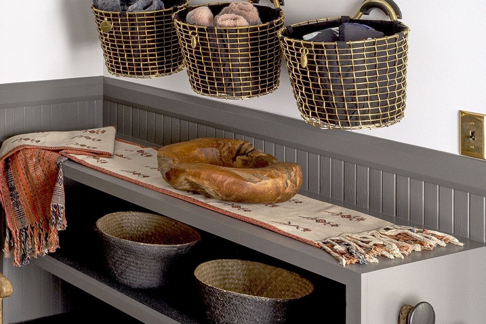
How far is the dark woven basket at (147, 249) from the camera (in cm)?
230.3
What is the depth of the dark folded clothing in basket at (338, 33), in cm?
180.4
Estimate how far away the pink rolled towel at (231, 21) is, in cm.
205.1
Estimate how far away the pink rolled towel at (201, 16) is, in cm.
211.1
